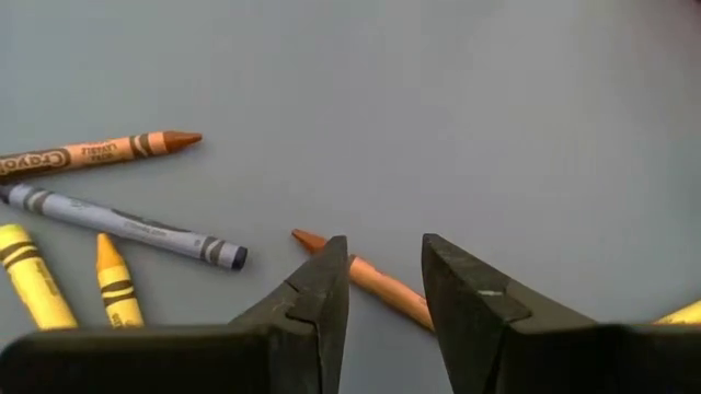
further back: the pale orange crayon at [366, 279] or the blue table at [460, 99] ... the blue table
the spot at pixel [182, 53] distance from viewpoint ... 16.1 centimetres
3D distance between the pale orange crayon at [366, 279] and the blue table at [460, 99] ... 10.6 centimetres
